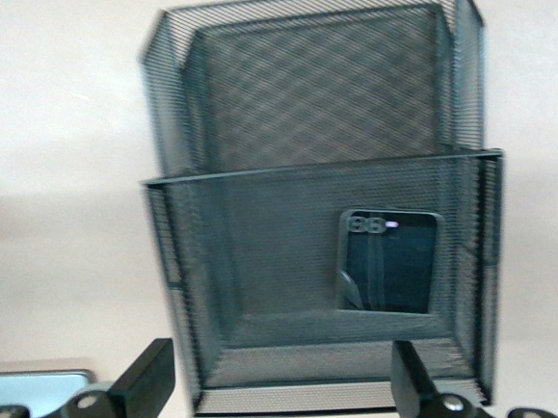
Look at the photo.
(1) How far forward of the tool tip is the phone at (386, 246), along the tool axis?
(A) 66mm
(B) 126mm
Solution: B
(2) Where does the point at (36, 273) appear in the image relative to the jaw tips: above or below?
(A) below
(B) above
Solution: B
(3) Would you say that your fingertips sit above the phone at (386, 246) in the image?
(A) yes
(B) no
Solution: B
